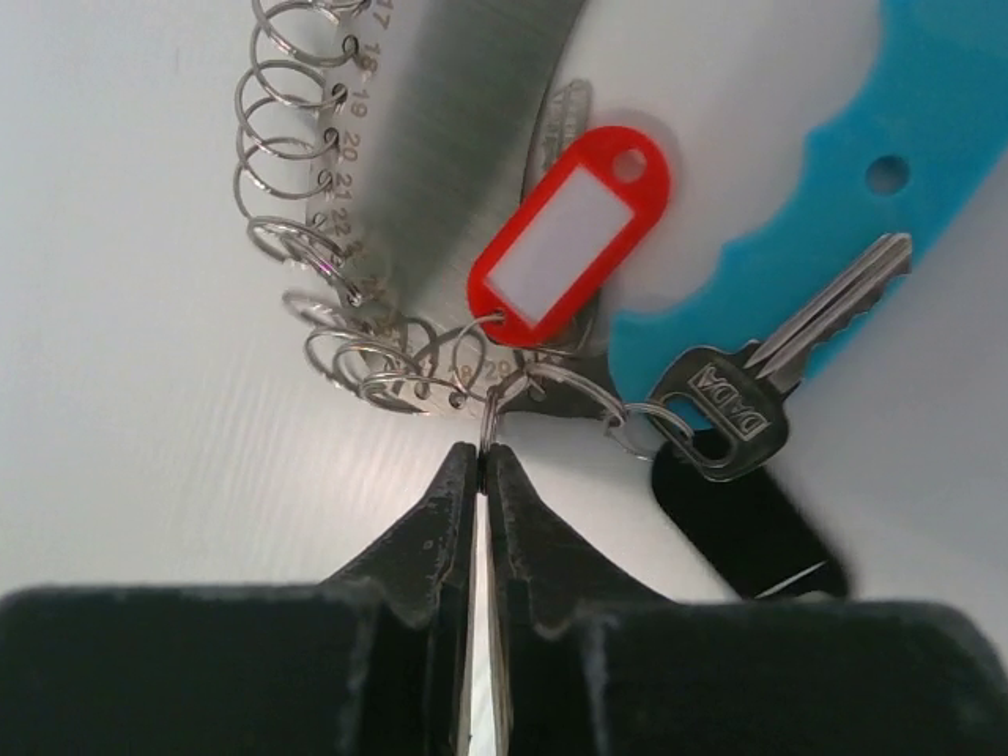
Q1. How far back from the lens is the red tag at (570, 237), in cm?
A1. Approx. 12.8 centimeters.

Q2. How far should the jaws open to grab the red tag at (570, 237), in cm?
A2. Approx. 2.2 centimeters.

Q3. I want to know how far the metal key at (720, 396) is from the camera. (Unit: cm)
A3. Approx. 12.5 centimeters.

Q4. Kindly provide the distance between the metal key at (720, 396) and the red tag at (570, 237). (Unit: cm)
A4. Approx. 4.1 centimeters.

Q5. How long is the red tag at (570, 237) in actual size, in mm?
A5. Approx. 49 millimeters.

